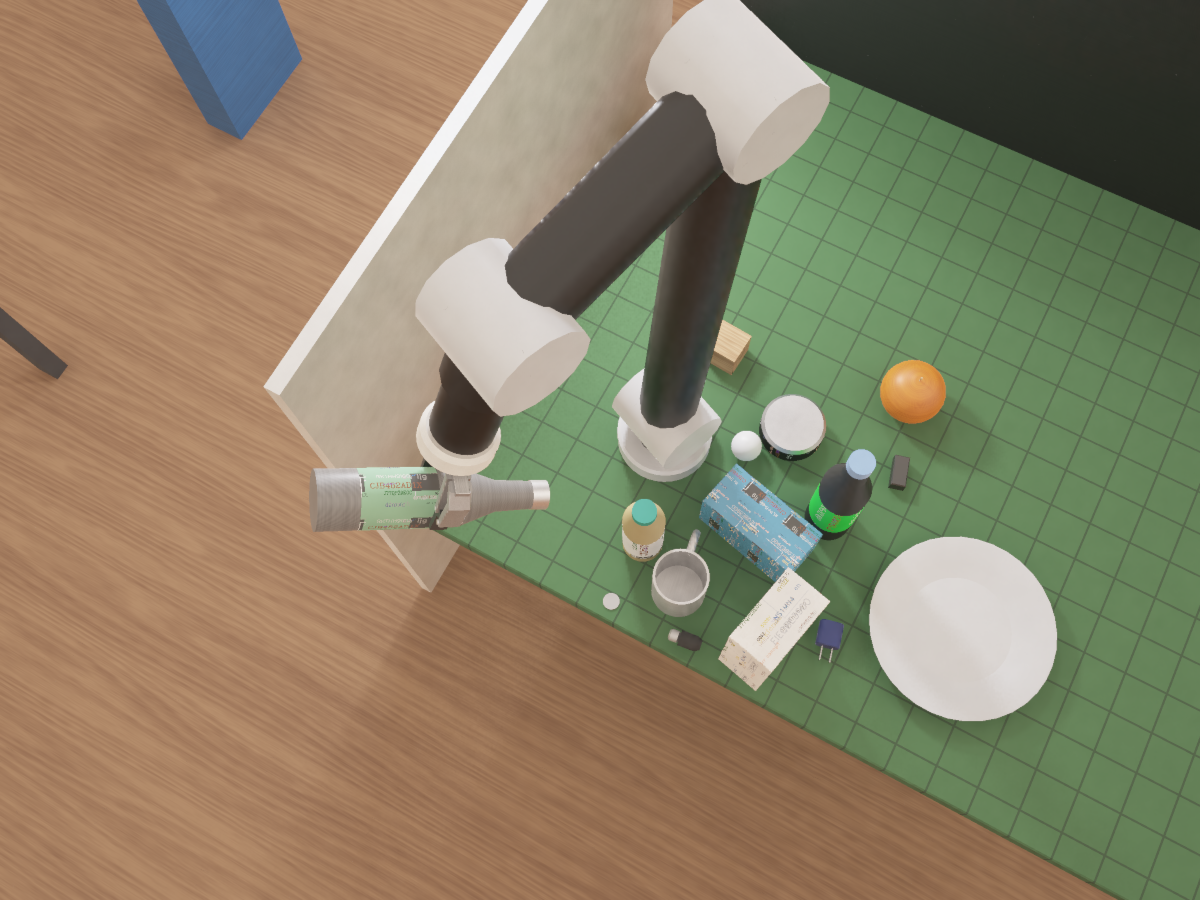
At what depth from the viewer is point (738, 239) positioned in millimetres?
1014

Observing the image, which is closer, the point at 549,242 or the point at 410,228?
the point at 549,242

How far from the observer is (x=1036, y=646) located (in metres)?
1.42

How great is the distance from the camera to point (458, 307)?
862 mm

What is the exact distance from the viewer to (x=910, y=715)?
140.9cm

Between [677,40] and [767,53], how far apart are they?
0.07 meters

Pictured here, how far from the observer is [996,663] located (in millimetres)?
1423

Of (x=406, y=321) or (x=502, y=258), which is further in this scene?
(x=406, y=321)

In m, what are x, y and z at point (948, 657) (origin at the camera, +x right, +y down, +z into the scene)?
(0.434, 0.258, 1.427)

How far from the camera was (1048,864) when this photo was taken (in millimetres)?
1945

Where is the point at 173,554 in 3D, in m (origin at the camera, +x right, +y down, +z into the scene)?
(-0.802, 0.196, 2.153)

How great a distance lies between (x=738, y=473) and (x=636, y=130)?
0.65 m

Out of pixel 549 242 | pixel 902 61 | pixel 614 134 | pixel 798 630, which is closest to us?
pixel 549 242

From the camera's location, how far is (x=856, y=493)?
4.350 feet

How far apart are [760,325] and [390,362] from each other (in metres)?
0.51

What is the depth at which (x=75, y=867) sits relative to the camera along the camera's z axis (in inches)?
77.77

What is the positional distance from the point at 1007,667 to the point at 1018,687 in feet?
0.09
